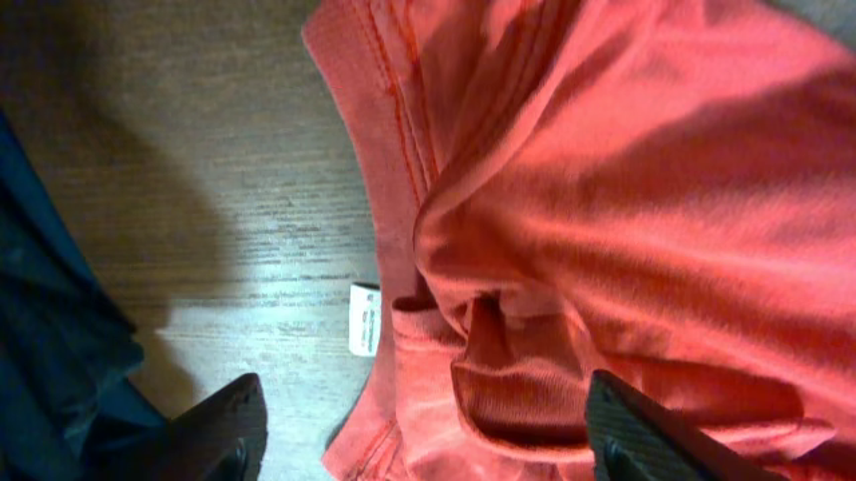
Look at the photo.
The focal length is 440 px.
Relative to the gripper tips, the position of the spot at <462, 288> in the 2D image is higher.
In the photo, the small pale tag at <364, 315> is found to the left of the gripper.
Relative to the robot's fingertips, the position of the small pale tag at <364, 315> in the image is higher.
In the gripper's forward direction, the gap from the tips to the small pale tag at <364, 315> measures 6 cm.
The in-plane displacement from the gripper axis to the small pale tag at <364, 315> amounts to 2 cm to the left and 2 cm down.
